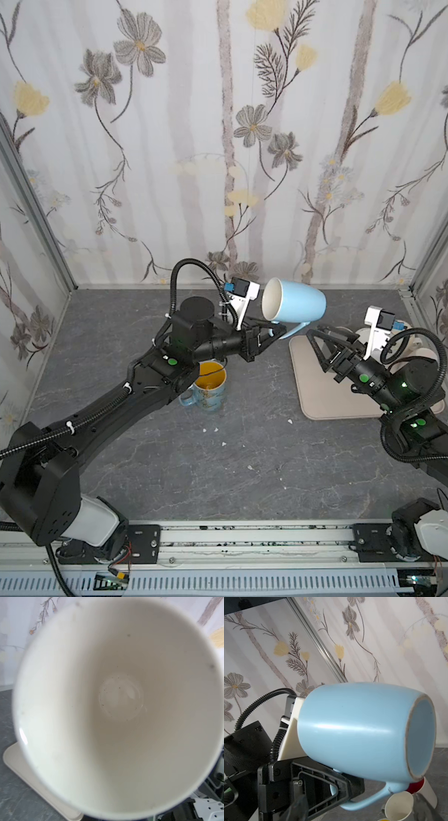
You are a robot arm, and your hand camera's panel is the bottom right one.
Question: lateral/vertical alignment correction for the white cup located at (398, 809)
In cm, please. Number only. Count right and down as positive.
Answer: [10.7, 30.8]

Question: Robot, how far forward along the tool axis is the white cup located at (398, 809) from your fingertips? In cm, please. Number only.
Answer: 20.0

